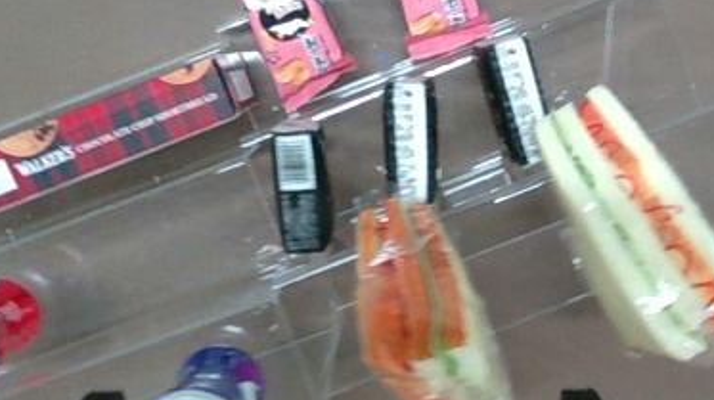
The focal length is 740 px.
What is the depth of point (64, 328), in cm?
57.7
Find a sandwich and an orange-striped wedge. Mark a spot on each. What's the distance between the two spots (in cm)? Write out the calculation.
Sandwich: pixel (649, 224), depth ≈ 35.4 cm
Orange-striped wedge: pixel (433, 316), depth ≈ 33.5 cm
Offset across the image ≈ 11.2 cm
Depth offset = 35.4 - 33.5 = 1.9 cm
Distance = √(offset across the image² + depth offset²) = √(11.2² + 1.9²) = 11.4 cm
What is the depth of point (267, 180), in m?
0.564
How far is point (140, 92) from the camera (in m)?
0.450
